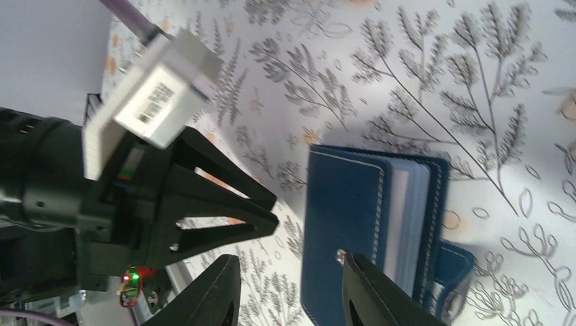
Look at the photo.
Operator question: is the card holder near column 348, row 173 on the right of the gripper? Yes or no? Yes.
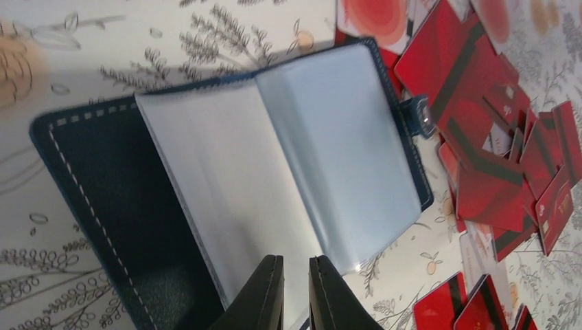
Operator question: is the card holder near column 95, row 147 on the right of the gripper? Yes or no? No.
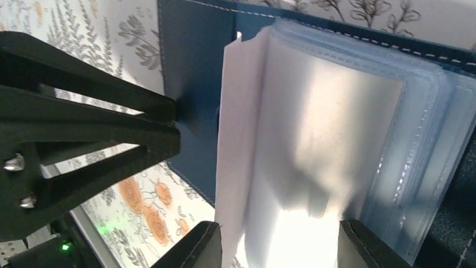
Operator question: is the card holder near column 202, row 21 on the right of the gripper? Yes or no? No.
